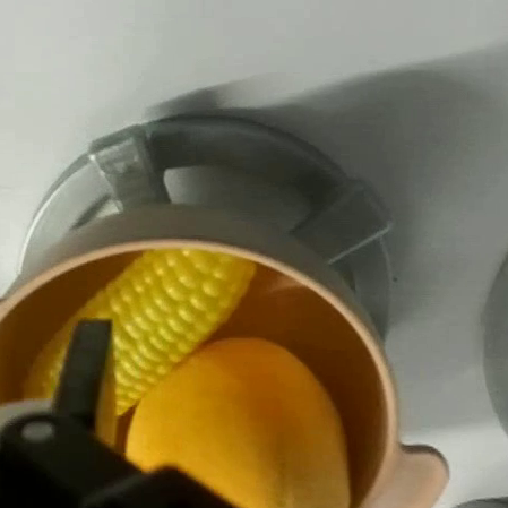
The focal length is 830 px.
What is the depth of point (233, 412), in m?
0.22
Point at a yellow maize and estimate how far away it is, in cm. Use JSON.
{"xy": [184, 308], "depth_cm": 22.8}
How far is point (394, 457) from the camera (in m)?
0.23
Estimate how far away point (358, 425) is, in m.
0.23
